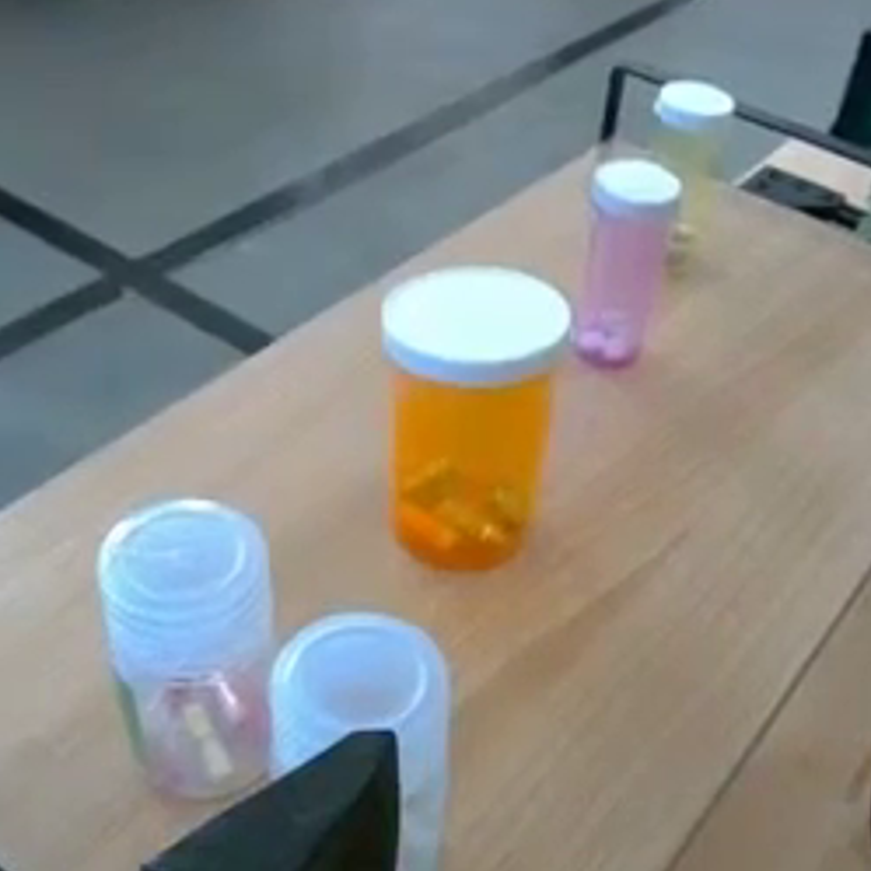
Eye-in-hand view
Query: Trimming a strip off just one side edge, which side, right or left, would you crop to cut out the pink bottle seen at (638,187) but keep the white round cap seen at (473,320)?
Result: Right.
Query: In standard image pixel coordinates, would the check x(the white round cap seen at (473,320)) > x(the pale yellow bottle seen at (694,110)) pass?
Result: No.
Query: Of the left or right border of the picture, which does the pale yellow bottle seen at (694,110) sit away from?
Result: Left.
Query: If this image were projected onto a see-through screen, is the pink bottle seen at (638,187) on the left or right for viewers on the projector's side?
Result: Right.
